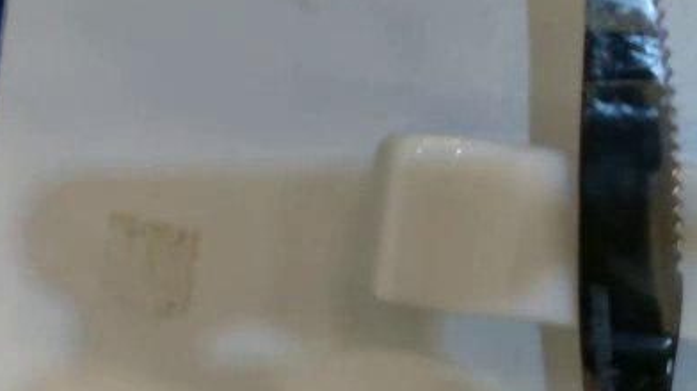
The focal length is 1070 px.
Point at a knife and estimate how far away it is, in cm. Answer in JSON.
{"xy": [628, 253], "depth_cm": 19.0}
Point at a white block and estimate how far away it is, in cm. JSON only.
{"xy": [464, 224], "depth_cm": 20.3}
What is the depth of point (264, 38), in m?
0.215
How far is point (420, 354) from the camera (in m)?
0.218
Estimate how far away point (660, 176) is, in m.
0.188
